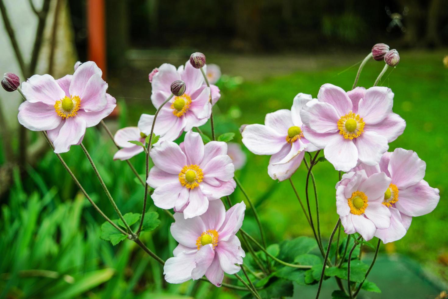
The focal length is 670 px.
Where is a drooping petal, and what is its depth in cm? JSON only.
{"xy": [418, 199], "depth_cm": 41.9}
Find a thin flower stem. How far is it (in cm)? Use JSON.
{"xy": [147, 164], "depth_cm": 41.5}
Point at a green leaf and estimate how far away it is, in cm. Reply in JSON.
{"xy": [111, 233], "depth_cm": 45.6}
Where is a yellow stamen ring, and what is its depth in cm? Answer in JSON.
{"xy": [350, 125], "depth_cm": 40.5}
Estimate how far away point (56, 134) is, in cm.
41.2
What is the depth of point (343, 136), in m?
0.404
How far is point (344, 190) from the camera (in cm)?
39.0
